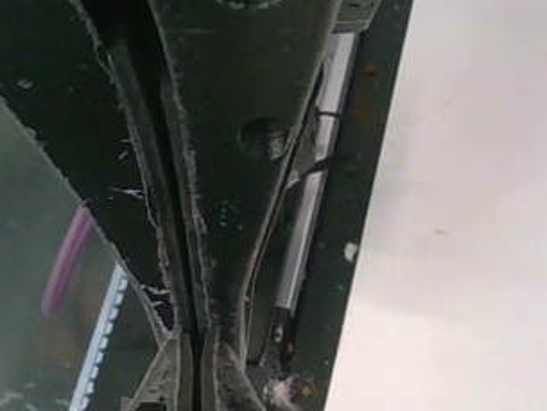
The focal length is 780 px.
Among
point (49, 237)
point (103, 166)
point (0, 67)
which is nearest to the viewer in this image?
point (0, 67)

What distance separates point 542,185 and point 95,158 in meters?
0.47

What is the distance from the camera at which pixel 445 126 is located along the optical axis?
1.878 ft

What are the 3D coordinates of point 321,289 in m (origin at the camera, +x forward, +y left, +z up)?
(0.528, -0.032, -0.058)

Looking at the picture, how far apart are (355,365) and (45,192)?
0.27m

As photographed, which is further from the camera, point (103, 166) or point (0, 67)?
point (103, 166)

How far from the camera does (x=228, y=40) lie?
90mm

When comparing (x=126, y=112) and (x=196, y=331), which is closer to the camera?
(x=126, y=112)

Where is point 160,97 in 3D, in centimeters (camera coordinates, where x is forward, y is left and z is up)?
(11.0, 1.6, 1.5)

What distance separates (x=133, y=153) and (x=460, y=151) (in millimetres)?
471

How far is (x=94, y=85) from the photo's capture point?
10.2 centimetres

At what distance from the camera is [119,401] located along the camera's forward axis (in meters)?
0.50

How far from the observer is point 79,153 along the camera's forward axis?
0.12m

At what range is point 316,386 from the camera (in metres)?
0.50

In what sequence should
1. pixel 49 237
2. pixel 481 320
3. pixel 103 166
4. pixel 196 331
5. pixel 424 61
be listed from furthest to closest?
1. pixel 424 61
2. pixel 49 237
3. pixel 481 320
4. pixel 196 331
5. pixel 103 166

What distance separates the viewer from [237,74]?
9.7 cm

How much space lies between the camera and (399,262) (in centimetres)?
52.9

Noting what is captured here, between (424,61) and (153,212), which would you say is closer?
(153,212)

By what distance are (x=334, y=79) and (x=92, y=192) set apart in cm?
48.9

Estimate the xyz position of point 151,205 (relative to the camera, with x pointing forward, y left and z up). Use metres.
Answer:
(0.125, 0.020, 0.000)

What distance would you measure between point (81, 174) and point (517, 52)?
20.68 inches

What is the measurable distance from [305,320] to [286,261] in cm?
4.4

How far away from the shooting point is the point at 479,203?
54.1 centimetres
